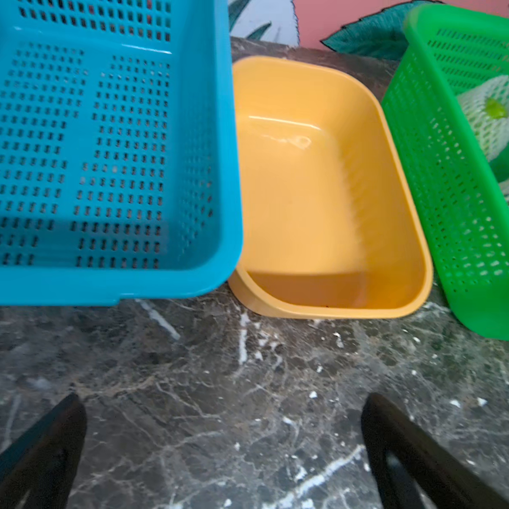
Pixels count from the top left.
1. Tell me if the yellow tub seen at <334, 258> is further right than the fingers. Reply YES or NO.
YES
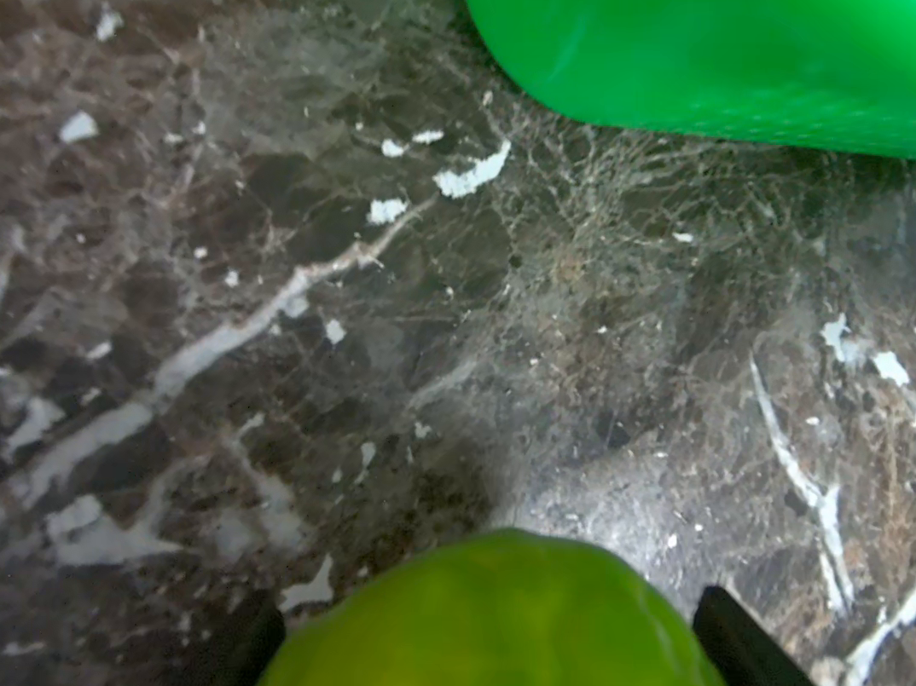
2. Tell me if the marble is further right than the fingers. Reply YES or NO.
NO
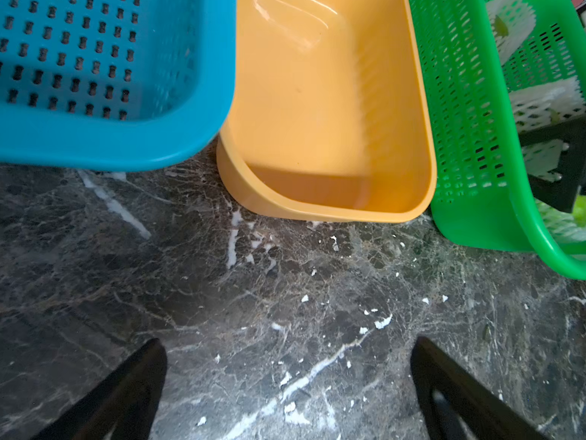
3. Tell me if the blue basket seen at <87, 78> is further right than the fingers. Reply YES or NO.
NO
